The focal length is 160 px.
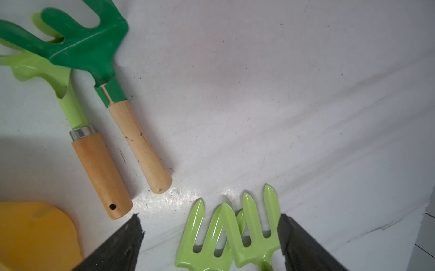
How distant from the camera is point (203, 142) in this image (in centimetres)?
16.4

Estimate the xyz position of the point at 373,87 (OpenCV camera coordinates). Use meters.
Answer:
(0.170, -0.049, 0.176)

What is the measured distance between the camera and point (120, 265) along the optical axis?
0.073 meters

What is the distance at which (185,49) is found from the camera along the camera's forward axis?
0.474 feet

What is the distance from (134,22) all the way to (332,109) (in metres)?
0.212

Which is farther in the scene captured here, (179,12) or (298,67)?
(298,67)

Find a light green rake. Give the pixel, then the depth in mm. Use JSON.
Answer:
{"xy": [43, 67], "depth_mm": 124}

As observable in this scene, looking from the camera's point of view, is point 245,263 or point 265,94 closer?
point 265,94

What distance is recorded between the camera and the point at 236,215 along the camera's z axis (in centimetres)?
18.8

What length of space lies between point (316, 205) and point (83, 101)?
0.915 feet

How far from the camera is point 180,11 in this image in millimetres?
138

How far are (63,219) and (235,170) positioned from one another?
0.609ft

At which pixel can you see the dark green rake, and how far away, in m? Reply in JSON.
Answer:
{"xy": [86, 45], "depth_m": 0.123}

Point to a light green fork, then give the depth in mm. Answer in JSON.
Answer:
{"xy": [253, 233], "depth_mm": 190}

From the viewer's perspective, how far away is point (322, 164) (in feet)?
0.616

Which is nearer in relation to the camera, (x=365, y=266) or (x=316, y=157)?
(x=316, y=157)

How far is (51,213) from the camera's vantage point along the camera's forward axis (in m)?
0.151

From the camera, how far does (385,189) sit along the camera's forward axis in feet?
0.679

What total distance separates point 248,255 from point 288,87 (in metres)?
0.190

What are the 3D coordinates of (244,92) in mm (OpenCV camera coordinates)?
(27, -41, 159)
